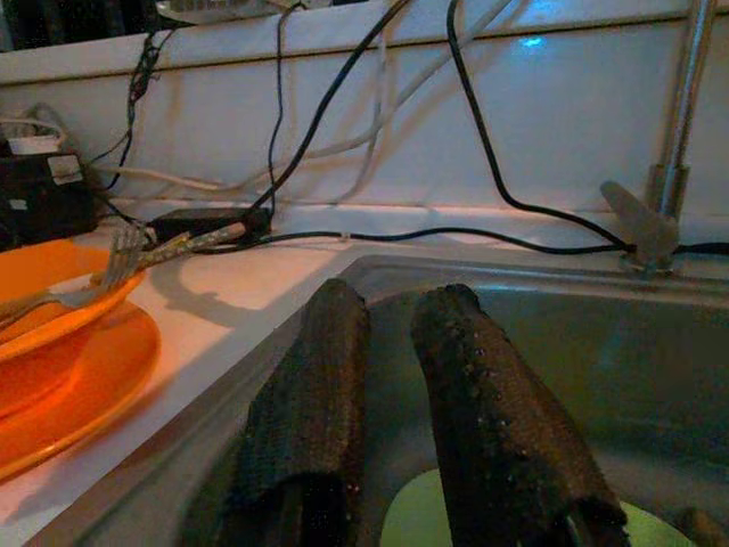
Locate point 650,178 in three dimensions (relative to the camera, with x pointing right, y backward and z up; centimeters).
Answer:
(23.6, -37.0, 7.4)

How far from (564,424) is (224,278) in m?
0.406

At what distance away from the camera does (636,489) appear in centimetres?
38.1

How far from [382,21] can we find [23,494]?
16.08 inches

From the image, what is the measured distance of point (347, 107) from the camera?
464 mm

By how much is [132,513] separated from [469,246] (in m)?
0.369

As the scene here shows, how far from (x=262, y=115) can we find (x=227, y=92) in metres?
0.052

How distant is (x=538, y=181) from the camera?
0.433 m

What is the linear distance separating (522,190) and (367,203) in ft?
0.548

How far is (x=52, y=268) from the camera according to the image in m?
0.323

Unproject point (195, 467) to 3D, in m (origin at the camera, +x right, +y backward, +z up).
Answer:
(-0.080, -0.213, -0.094)

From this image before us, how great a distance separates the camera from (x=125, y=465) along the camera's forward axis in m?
0.210

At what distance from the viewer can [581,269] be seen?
1.305 ft

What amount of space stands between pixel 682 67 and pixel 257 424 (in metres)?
0.404

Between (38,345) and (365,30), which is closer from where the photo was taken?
(38,345)

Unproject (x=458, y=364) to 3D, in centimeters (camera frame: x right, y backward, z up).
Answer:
(1.6, -7.5, -1.6)

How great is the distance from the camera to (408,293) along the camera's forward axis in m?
0.391

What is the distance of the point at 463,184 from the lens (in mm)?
465

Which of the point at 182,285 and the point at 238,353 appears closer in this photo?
the point at 238,353

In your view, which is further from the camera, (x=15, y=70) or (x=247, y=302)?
(x=15, y=70)

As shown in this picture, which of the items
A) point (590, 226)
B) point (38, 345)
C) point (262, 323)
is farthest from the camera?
point (590, 226)

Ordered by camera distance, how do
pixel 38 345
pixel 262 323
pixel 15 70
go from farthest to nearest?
pixel 15 70, pixel 262 323, pixel 38 345

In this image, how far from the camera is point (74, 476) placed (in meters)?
0.208
